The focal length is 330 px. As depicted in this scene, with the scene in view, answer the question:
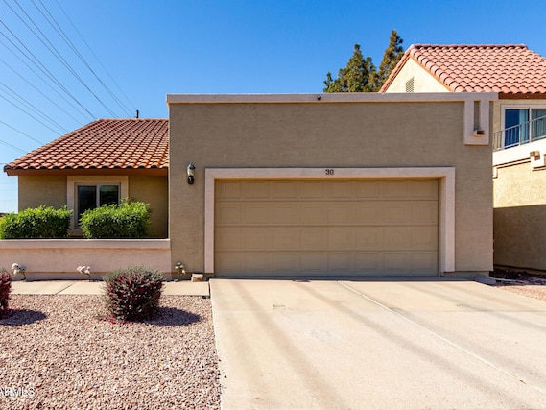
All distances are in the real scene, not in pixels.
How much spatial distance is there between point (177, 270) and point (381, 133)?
5.99 meters

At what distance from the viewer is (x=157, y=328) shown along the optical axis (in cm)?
456

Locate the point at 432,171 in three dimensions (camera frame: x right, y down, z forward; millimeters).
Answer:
(3904, -825, 8019)

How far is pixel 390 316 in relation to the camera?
5.23m

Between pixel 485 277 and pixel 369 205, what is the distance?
10.6 ft

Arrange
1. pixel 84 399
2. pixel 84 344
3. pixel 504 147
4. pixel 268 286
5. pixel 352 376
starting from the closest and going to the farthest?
pixel 84 399 → pixel 352 376 → pixel 84 344 → pixel 268 286 → pixel 504 147

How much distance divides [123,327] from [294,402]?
280 centimetres

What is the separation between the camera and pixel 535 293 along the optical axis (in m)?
6.94

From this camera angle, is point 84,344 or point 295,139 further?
point 295,139

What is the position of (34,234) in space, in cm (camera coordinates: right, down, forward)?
(-585, 73, 801)

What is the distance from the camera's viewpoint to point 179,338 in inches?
167

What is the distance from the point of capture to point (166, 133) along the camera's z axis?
41.2 feet

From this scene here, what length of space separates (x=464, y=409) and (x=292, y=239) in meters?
5.60

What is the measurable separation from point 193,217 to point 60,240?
10.1 feet

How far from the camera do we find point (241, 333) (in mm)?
4481

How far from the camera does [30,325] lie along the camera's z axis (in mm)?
4645

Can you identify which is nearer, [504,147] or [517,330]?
[517,330]

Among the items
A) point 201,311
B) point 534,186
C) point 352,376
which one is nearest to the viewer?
point 352,376

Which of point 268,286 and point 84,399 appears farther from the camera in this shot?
point 268,286

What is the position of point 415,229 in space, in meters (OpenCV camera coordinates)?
(3.64, 0.61, 8.32)

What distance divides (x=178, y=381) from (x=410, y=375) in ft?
7.72

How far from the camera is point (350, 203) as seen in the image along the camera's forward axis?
27.3ft

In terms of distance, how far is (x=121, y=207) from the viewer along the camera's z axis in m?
8.45
